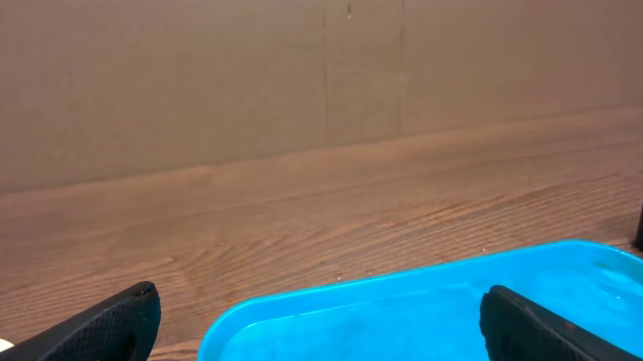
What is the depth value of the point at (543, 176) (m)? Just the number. 0.500
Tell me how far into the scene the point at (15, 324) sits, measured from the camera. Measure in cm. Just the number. 31.4
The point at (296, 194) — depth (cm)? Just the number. 50.0
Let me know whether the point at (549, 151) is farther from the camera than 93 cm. No
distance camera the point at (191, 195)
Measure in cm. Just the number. 51.7
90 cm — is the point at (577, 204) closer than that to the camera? Yes
